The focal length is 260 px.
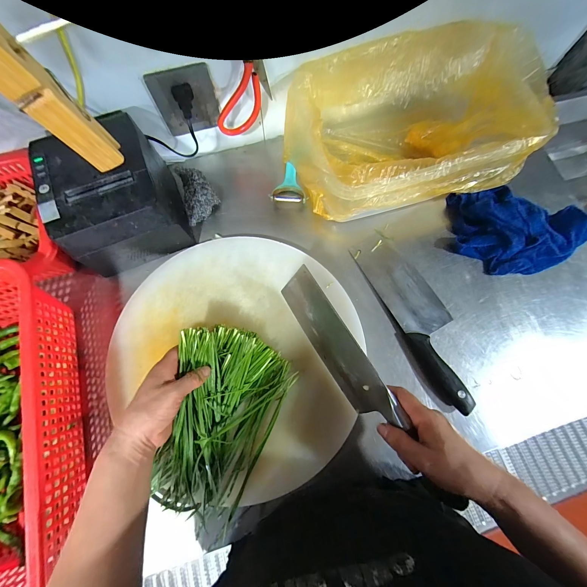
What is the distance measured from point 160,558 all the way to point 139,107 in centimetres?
87.0

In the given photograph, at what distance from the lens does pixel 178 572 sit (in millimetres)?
452

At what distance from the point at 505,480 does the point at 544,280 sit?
1.156ft

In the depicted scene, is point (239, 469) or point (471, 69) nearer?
point (239, 469)

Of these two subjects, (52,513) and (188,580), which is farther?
(188,580)

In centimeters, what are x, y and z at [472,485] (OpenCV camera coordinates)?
(16.2, 17.3, 23.7)

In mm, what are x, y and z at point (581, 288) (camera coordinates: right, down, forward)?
(467, -8, 425)

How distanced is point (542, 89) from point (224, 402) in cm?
61.4

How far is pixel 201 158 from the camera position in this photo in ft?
1.602

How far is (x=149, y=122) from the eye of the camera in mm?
416

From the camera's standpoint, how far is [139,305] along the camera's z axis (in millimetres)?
398

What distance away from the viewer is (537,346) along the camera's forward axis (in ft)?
1.329

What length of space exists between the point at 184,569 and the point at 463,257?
713 mm

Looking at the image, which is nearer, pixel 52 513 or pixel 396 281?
pixel 52 513

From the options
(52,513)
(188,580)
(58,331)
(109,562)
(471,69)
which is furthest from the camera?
(188,580)

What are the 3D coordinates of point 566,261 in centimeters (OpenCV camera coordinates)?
(44.3, -5.1, 42.5)

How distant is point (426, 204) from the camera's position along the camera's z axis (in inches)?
18.37

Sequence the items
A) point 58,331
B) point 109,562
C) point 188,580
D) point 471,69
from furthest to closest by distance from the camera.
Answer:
point 188,580 → point 471,69 → point 58,331 → point 109,562

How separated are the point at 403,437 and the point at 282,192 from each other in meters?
0.402

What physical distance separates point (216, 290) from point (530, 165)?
61.6 cm

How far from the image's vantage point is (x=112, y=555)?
0.716 ft

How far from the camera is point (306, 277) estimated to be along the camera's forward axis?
33.9cm

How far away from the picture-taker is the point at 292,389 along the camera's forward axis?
365 millimetres
